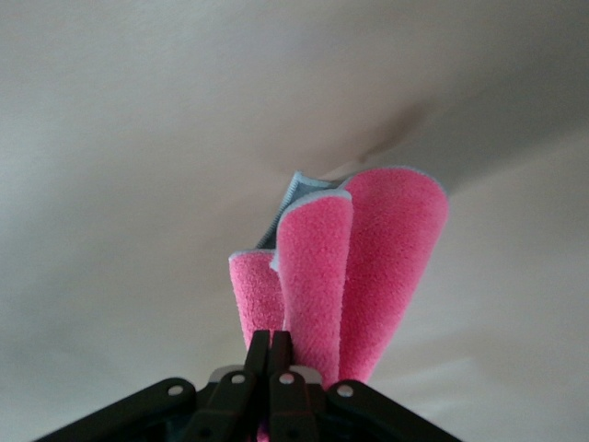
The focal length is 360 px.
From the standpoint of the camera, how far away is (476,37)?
0.240m

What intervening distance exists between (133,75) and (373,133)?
192 millimetres

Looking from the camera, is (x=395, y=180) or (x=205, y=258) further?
(x=205, y=258)

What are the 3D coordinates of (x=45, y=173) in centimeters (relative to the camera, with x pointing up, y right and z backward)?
(4.6, -23.6, -33.1)

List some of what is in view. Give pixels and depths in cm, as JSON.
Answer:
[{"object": "cloth", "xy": [369, 267], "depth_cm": 22.9}]

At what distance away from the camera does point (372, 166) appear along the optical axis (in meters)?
0.301

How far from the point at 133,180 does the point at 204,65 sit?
0.426 feet

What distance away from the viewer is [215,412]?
0.314ft

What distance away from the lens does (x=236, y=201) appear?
0.332 meters

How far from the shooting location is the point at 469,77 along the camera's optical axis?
25.5 cm

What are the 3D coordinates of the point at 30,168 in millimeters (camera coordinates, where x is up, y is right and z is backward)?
(50, -249, -330)

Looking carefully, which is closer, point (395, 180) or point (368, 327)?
point (368, 327)

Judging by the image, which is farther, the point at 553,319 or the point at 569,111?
the point at 553,319

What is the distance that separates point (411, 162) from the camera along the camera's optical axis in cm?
29.6

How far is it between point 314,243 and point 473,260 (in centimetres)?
22.5

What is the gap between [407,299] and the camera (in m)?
0.226

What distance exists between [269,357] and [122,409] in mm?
52

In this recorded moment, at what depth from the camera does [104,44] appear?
26.1cm
